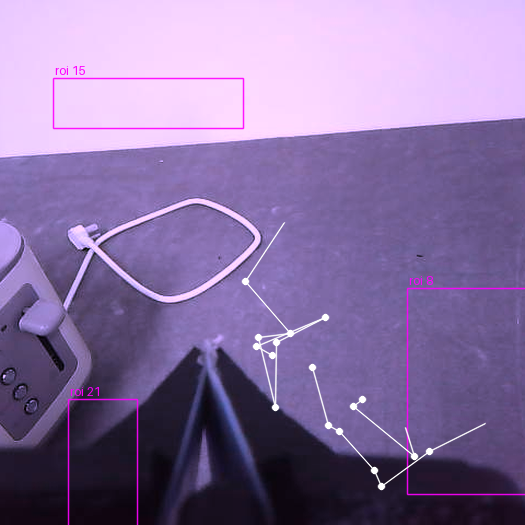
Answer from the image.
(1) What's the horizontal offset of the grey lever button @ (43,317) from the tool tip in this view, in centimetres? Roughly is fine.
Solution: left 13 cm
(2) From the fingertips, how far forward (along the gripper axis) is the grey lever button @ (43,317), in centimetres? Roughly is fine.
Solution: 23 cm
